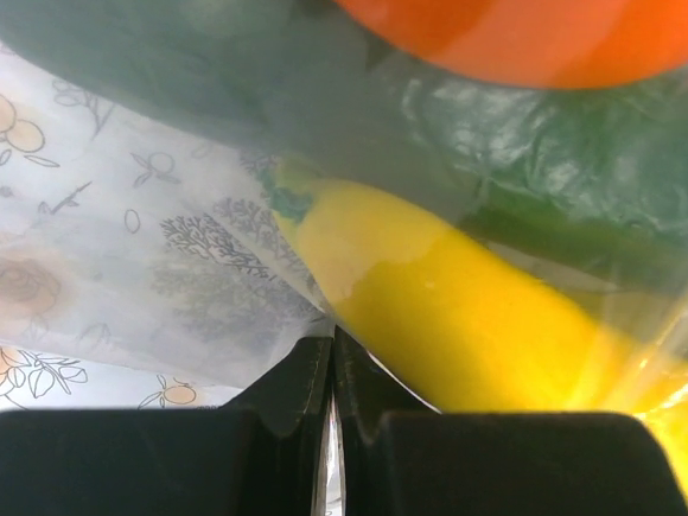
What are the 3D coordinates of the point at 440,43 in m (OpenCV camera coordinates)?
(0.020, -0.045, 0.098)

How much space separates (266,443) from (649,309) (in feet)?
0.463

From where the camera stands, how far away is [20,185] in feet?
0.371

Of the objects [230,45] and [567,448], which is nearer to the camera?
[567,448]

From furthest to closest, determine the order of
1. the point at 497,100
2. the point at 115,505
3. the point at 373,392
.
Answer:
1. the point at 497,100
2. the point at 373,392
3. the point at 115,505

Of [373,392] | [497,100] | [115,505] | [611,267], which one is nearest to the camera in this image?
[115,505]

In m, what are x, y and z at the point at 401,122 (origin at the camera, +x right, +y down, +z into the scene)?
(0.013, -0.031, 0.109)

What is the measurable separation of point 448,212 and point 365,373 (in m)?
0.048

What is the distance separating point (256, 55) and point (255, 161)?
0.025 metres

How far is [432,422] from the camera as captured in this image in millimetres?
32

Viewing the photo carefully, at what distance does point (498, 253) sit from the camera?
0.416 ft

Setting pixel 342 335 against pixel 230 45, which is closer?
pixel 230 45

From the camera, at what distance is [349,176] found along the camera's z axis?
0.382 ft

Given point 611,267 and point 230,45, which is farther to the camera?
point 611,267

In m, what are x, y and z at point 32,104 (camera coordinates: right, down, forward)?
(-0.069, -0.034, 0.102)

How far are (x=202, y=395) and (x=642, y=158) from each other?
156 mm

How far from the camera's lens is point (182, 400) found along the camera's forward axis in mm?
170

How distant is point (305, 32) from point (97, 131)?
5.3 centimetres

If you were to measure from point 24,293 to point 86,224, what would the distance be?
0.114ft

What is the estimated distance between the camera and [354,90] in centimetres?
10.4

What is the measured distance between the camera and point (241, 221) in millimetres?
124

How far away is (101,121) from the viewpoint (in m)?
0.105

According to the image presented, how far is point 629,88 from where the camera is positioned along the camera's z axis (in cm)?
10.9
